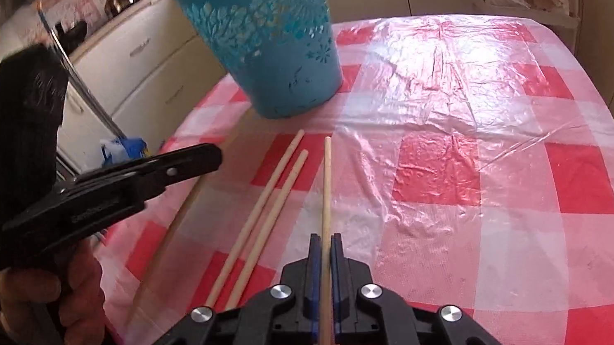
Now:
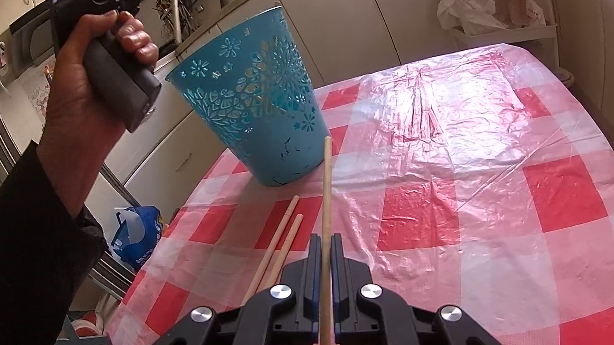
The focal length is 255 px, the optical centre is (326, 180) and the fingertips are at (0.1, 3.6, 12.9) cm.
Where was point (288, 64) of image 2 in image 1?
out of view
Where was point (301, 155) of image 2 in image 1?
[310, 87]
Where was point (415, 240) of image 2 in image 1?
[434, 195]
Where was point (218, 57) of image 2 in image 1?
out of view
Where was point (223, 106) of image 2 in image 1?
[232, 24]
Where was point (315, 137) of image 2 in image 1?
[328, 70]
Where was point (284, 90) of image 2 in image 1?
[303, 15]
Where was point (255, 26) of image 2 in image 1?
out of view
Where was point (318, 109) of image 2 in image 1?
[333, 42]
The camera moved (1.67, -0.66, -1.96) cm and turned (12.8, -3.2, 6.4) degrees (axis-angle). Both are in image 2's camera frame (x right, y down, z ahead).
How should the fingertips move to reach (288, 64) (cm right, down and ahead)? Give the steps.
Match in image 1: out of view, so can't triangulate
Depth: about 20.6 cm
Right of the camera: about -3.3 cm
Down from the camera: about -10.2 cm
Offset = (right, down, depth) - fingertips = (-3.3, -10.2, 20.6) - (0.1, 3.6, 12.9) = (-3.4, -13.8, 7.7) cm
Would the fingertips close on that exact spot? no
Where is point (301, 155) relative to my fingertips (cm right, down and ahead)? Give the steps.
Match in image 1: (310, 87)
Lens distortion: small
With the camera's turn undone = (310, 87) rotated by (-12.8, 3.2, -6.4) degrees = (318, 149)
Disparity in x = 318 - 301 = 17 px
Pixels from centre = 318 - 326 = -8 px
Depth = (focal length * move right - pixels from centre * move ahead) / disparity = (255 * 1.67 - (-8) * (-1.96)) / 17 = (425.85 - 15.68) / 17 = 410.17 / 17 = 24.1 cm
Right of the camera = (x - centre x) * depth / focal length = (301 - 326) * 24.1 / 255 = -2.4 cm
Down from the camera = (y - centre y) * depth / focal length = (155 - 180) * 24.1 / 255 = -2.4 cm
Offset = (right, down, depth) - fingertips = (-2.4, -2.4, 24.1) - (0.1, 3.6, 12.9) = (-2.5, -6.0, 11.2) cm
Would the fingertips close on that exact spot? no
